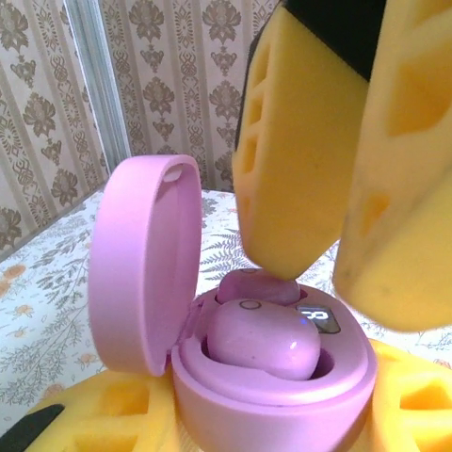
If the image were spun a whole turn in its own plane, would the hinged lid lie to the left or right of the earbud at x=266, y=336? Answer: Left.
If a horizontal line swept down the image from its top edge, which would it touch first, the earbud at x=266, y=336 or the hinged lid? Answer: The hinged lid.
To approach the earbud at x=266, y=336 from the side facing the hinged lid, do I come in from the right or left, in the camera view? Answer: Left.
